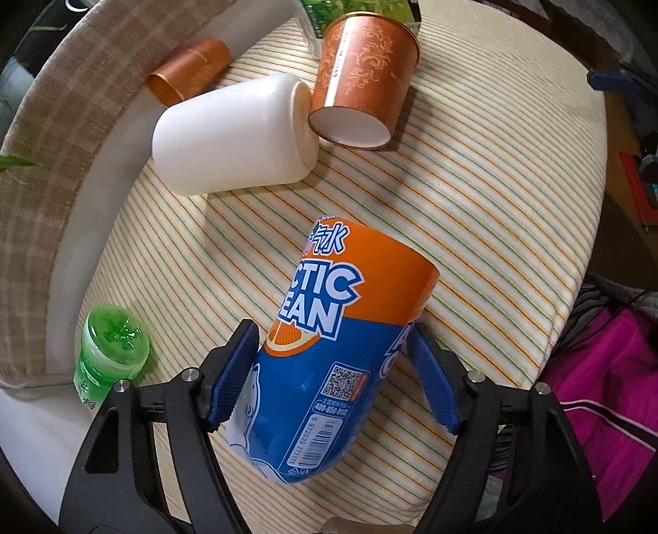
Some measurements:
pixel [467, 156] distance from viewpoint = 0.148 m
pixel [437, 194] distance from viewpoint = 0.149 m
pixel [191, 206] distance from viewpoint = 0.190 m
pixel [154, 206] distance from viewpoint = 0.204 m
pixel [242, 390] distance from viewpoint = 0.096 m
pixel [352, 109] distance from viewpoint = 0.115 m
